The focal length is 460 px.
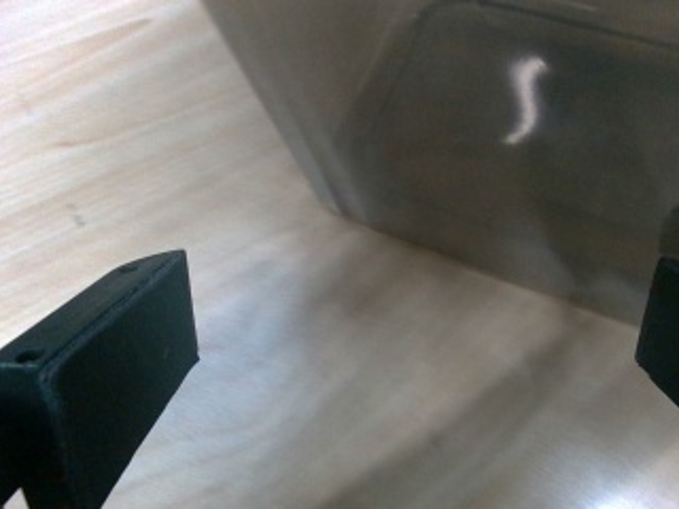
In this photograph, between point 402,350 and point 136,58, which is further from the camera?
point 136,58

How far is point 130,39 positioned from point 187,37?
2.6 centimetres

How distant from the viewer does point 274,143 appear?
0.583ft

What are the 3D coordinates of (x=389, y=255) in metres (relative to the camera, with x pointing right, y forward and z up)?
(0.017, 0.151, 0.000)

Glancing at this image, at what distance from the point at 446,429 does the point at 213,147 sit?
130 mm

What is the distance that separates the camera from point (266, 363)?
5.50 inches

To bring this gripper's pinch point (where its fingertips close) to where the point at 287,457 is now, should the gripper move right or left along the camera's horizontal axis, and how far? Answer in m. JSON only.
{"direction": "left", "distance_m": 0.033}

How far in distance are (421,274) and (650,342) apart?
0.073 metres

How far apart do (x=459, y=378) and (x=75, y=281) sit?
0.129 metres

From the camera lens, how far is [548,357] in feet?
0.432

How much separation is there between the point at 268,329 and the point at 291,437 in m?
0.033

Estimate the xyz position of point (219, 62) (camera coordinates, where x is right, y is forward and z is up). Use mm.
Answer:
(-51, 200, 83)

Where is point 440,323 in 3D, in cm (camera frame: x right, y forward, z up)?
(3.1, 14.0, -2.1)

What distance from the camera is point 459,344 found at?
0.446 feet

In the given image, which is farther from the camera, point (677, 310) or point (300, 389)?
point (300, 389)

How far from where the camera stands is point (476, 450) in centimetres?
12.3

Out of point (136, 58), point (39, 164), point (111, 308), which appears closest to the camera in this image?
point (111, 308)

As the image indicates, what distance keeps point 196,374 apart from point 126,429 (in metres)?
0.072

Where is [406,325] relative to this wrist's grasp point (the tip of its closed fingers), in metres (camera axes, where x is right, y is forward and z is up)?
(0.002, 0.029, -0.015)

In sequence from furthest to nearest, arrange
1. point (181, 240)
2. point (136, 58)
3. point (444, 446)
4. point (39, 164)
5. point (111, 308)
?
point (136, 58)
point (39, 164)
point (181, 240)
point (444, 446)
point (111, 308)

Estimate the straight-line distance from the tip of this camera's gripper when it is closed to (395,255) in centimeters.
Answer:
4.0

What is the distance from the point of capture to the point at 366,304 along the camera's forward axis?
145mm

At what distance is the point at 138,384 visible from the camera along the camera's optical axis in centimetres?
7.3

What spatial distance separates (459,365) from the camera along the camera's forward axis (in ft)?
0.437

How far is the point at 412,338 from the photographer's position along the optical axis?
0.454ft

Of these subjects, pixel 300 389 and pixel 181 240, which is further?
pixel 181 240

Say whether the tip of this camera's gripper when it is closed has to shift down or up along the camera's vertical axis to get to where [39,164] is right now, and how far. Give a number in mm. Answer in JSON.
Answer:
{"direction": "up", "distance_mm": 41}
